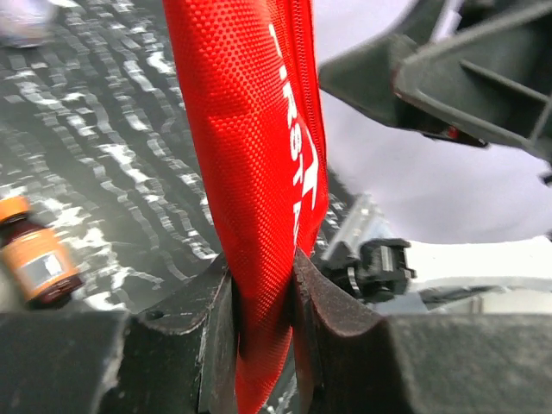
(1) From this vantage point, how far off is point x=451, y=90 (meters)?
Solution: Looks like 0.152 meters.
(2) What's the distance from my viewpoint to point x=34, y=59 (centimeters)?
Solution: I'd estimate 38.7 centimeters.
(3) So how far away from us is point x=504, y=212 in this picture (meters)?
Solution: Approximately 0.669 meters.
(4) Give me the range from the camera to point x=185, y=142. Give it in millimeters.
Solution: Around 491 millimeters.
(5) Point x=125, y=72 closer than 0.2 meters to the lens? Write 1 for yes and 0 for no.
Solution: 0
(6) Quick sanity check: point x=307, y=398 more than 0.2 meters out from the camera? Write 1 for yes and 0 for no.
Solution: 0
